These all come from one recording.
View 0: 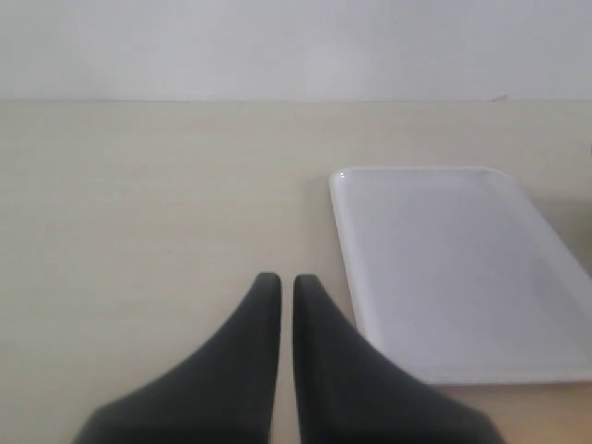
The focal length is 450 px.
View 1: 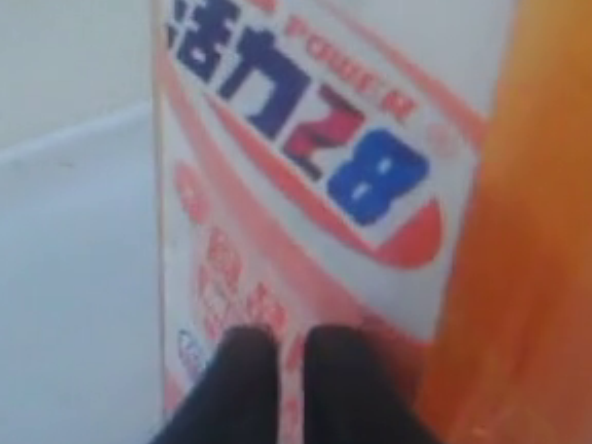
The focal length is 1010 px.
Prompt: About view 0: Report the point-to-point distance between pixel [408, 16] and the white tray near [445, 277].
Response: ~37.9 centimeters.

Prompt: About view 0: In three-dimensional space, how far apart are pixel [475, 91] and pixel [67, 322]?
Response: ~60.4 centimeters.

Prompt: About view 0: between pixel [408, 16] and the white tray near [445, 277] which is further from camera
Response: Pixel [408, 16].

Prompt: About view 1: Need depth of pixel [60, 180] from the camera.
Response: ~31.4 centimeters.

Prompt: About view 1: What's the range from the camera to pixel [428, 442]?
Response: ~8.9 centimeters.

